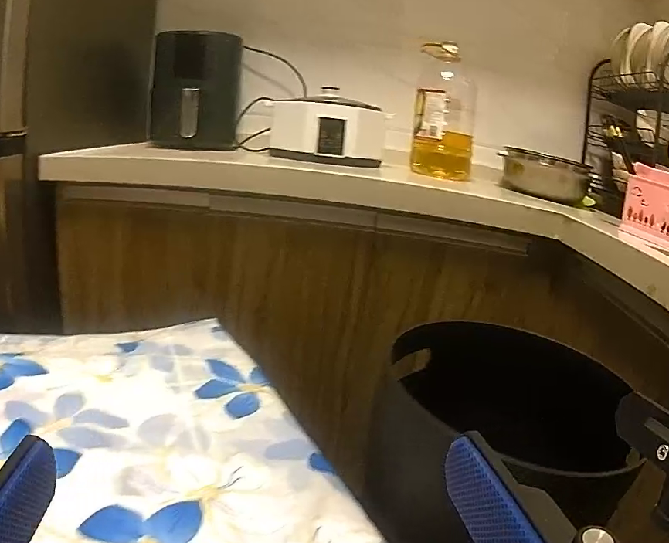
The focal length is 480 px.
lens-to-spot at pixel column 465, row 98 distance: 110.5 centimeters
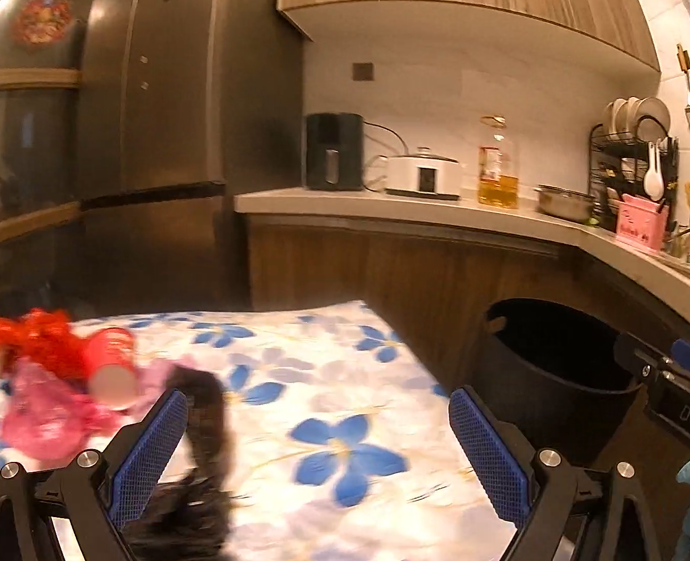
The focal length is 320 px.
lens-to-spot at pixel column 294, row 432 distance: 25.3 centimeters
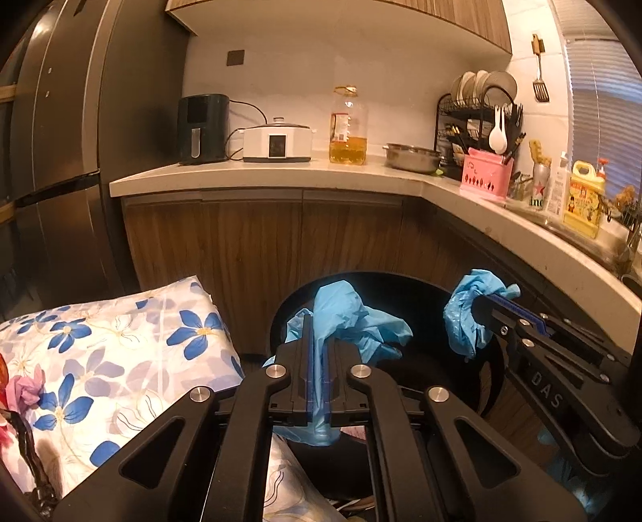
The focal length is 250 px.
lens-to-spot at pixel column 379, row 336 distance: 14.0 centimeters
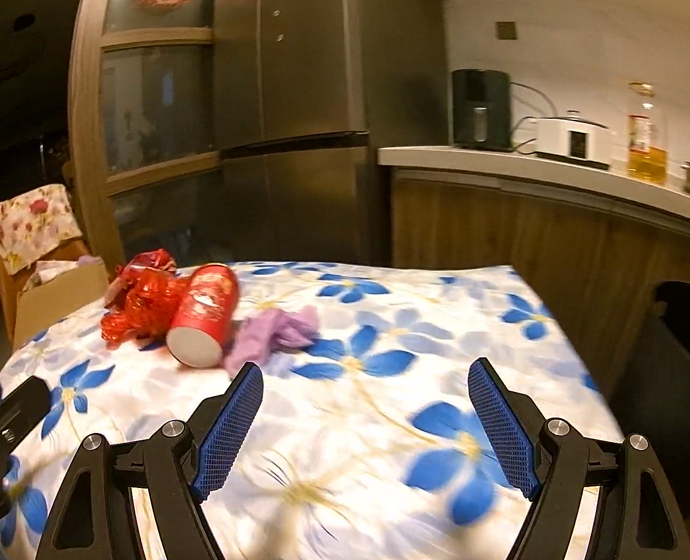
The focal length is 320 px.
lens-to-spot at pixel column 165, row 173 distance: 106.1 centimeters
